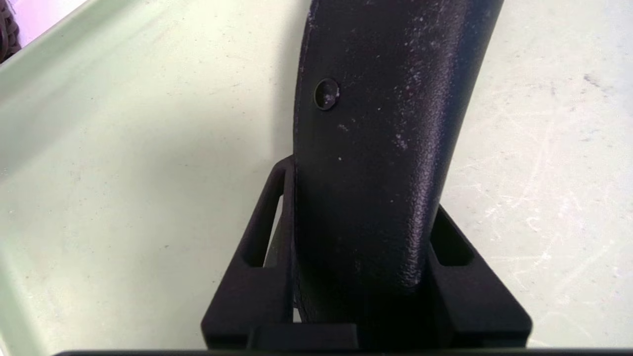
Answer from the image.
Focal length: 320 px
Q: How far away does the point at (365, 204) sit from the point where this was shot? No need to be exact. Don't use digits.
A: Three inches
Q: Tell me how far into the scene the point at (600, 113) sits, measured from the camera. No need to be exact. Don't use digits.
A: Five inches
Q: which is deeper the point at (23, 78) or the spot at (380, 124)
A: The point at (23, 78)
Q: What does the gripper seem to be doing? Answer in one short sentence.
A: It seems to be gripping or handling a long dark object above a pale surface.
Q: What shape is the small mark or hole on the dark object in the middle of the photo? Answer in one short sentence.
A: It is round.
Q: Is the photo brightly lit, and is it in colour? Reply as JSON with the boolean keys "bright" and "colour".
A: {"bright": true, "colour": true}
